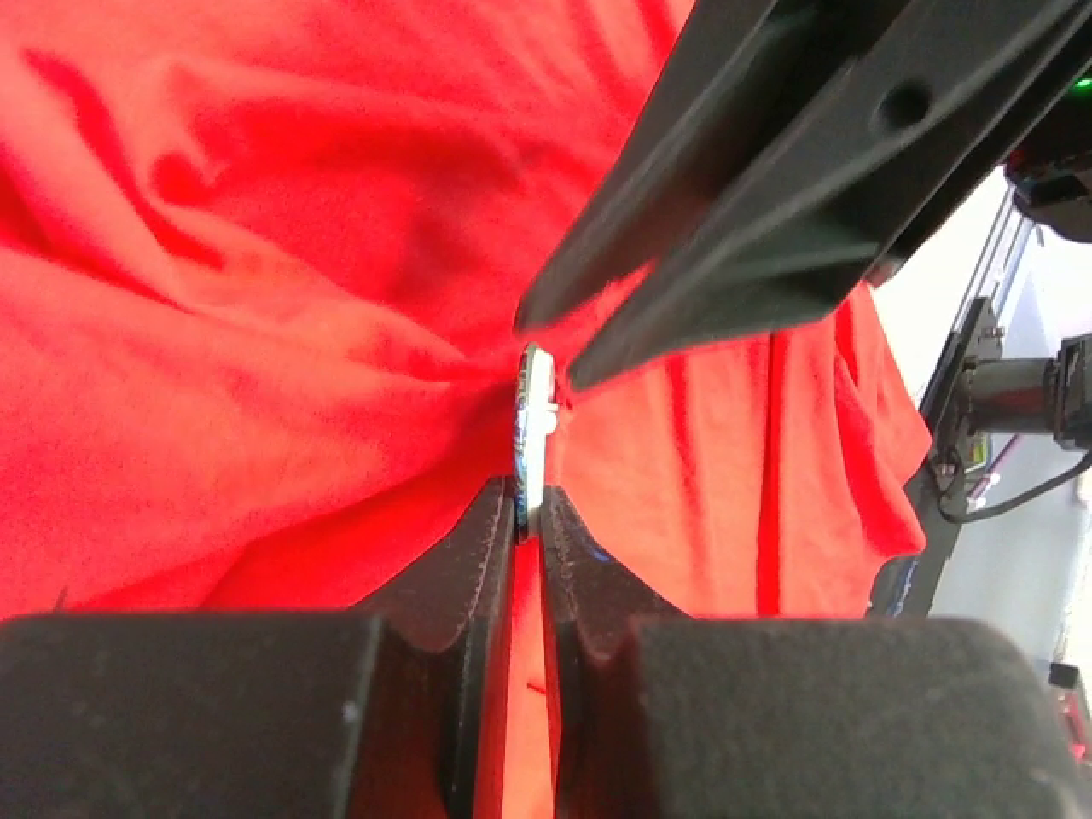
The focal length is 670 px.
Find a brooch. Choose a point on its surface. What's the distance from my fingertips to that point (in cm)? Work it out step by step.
Where the fingertips would meet: pixel (526, 496), depth ≈ 14.9 cm
Brooch: pixel (538, 401), depth ≈ 12.7 cm
Ahead = object depth - fingertip depth = 12.7 - 14.9 = -2.2 cm
Right of the fingertips ≈ 0.2 cm
Down from the fingertips ≈ -2.1 cm
Straight-line distance = sqrt(ahead^2 + right^2 + down^2) = sqrt((-2.2)^2 + 0.2^2 + (-2.1)^2) = 3.0 cm
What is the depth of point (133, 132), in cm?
15.1
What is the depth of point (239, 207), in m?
0.180
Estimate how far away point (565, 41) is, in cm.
26.0
